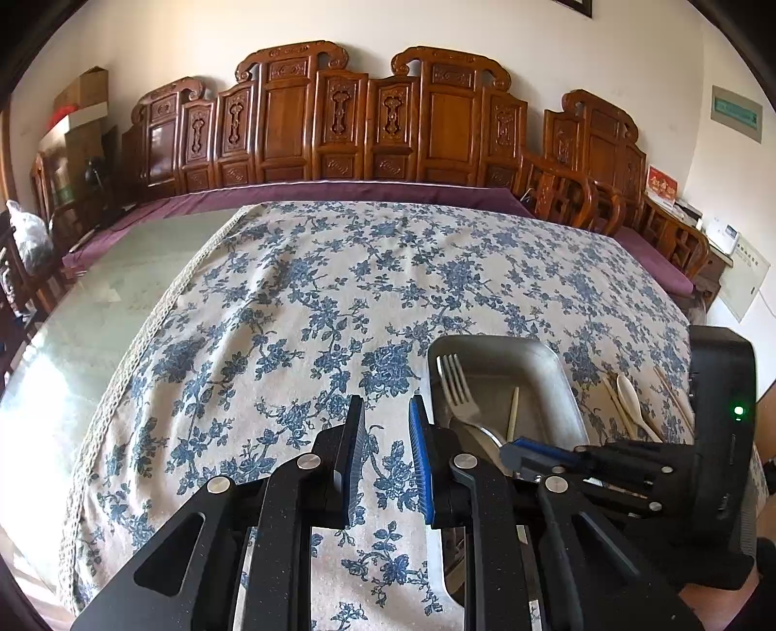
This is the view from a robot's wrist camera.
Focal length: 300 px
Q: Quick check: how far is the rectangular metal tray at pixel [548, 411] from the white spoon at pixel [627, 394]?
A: about 12.9 cm
